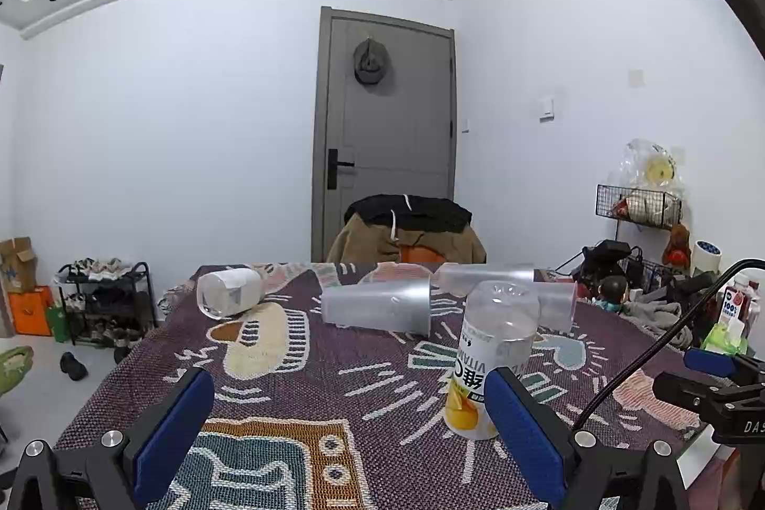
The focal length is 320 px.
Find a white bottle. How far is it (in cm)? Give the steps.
Location: (229, 291)
Edge pixels: (225, 269), (234, 315)
Size in pixels = √((234 - 225)² + (315 - 269)²) = 47 px
Physical size ≈ 7.0 cm
Depth = focal length · physical size / size in pixels = 320 · 7.0 / 47 = 47.7 cm
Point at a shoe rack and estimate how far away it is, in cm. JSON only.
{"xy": [105, 301], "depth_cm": 152.5}
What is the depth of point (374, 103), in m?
1.715
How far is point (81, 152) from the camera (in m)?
1.424
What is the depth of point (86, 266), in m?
1.450
